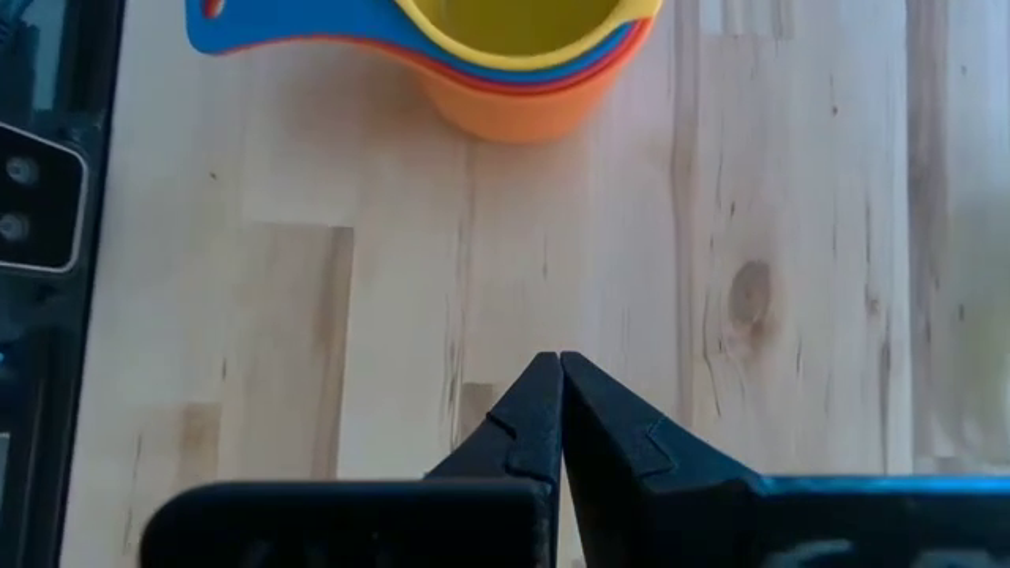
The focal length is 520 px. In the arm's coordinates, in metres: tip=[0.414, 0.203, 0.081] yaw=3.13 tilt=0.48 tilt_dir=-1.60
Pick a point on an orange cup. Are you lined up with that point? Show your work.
Orange cup: at (513, 119)
Spot straight below the gripper: (542, 361)
Offset right in the image ≈ -0.011 m
Offset up in the image ≈ 0.080 m
Image right, in the arm's axes = (cos(yaw), sin(yaw)) = (cos(3.13), sin(3.13)) = (-1.000, 0.012)
Image up, in the arm's axes = (-sin(yaw), cos(yaw)) = (-0.012, -1.000)
Move = offset right * image right + offset up * image up = -0.011 * (-1.000, 0.012) + 0.080 * (-0.012, -1.000) = (0.010, -0.080) m
Target = tip + move = (0.414, 0.203) + (0.010, -0.080) = (0.424, 0.123) m
Length of the move = sqrt(0.010^2 + (-0.080)^2) = 0.081 m
Lined up (within 0.02 m)? 0.081 >= 0.02, so no
